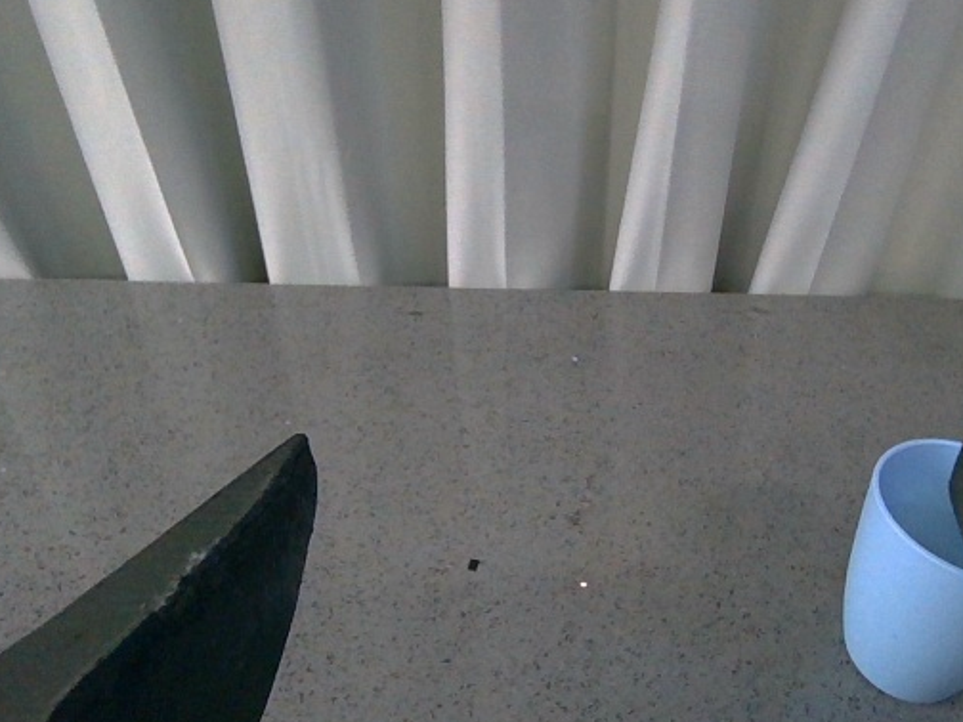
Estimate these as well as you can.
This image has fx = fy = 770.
**In a straight line, how far is the cup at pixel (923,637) from the fingertips in centimeters? Use a full sentence.**
From the end effector fingertips to the cup it is 27.5 centimetres.

